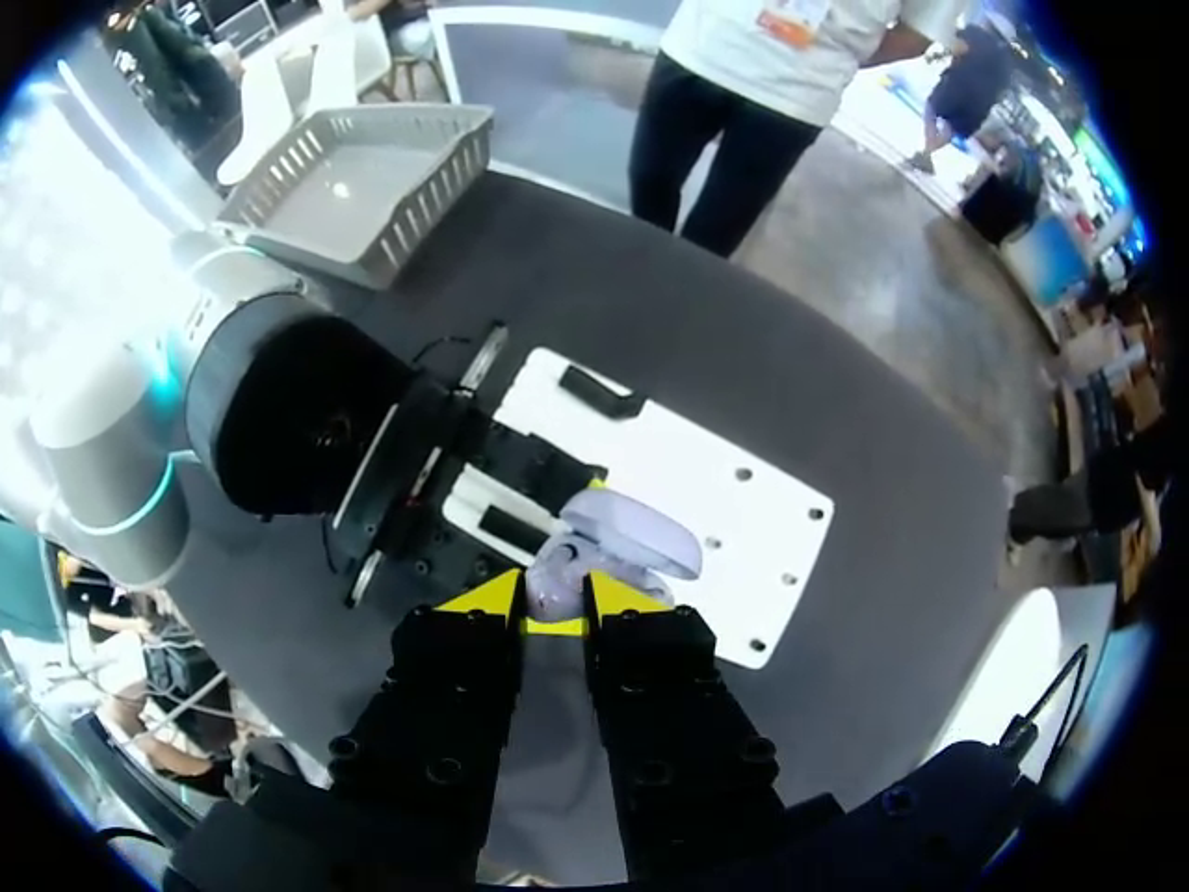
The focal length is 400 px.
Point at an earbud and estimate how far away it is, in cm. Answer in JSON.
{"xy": [552, 588], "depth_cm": 10.4}
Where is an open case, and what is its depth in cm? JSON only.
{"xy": [630, 536], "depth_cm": 10.9}
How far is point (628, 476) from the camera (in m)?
0.293
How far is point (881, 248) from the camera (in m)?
1.166
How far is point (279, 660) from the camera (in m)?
0.258
